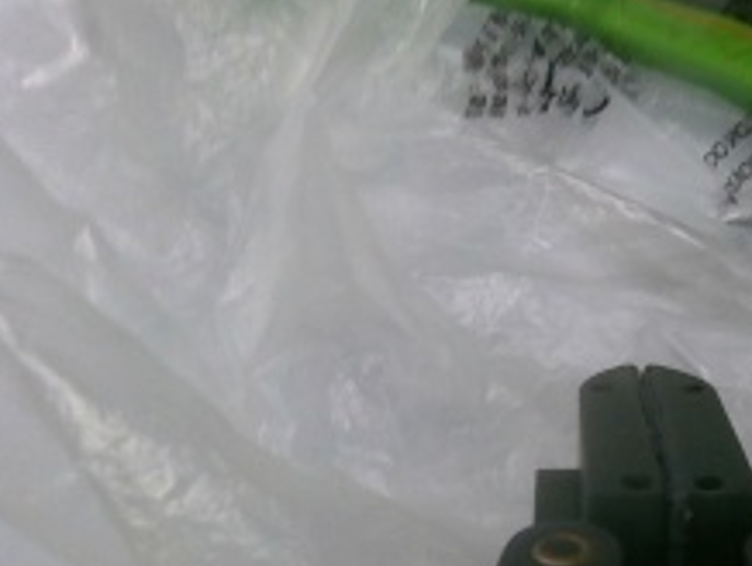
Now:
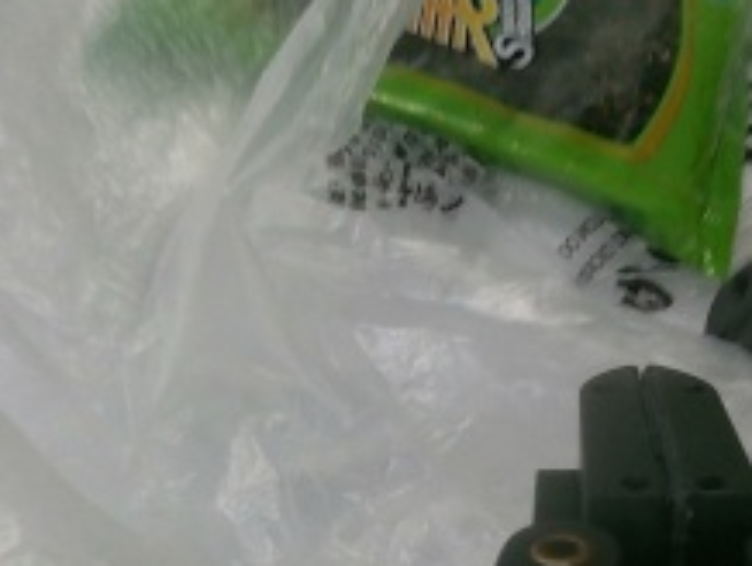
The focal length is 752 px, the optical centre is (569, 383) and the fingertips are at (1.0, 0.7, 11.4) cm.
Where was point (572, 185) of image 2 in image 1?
[723, 85]
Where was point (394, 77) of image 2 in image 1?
out of view
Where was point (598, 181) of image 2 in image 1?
out of view
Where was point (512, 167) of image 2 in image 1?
[655, 64]
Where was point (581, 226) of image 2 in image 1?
[731, 130]
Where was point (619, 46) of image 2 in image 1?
out of view
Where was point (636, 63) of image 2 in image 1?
out of view
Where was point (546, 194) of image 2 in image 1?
[695, 95]
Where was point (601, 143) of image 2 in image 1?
out of view
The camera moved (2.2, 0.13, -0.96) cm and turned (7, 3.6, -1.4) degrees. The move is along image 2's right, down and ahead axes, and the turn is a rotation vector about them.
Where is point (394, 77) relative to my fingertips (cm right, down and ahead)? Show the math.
Match in image 1: out of view, so can't triangulate
Depth ~ 15.8 cm
Right of the camera = (x - centre x) * depth / focal length = (394 - 569) * 15.8 / 752 = -3.7 cm
Down from the camera = (y - centre y) * depth / focal length = (77 - 383) * 15.8 / 752 = -6.4 cm
From the fingertips = (right, down, depth) - fingertips = (-3.7, -6.4, 15.8) - (1.0, 0.7, 11.4) = (-4.7, -7.1, 4.4) cm
Would the fingertips close on that exact spot? no
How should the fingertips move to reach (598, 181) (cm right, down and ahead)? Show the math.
Match in image 1: out of view, so can't triangulate
Depth ~ 15.9 cm
Right of the camera = (x - centre x) * depth / focal length = (598 - 569) * 15.9 / 752 = 0.6 cm
Down from the camera = (y - centre y) * depth / focal length = (181 - 383) * 15.9 / 752 = -4.3 cm
From the fingertips = (right, down, depth) - fingertips = (0.6, -4.3, 15.9) - (1.0, 0.7, 11.4) = (-0.4, -5.0, 4.5) cm
Would the fingertips close on that exact spot? no
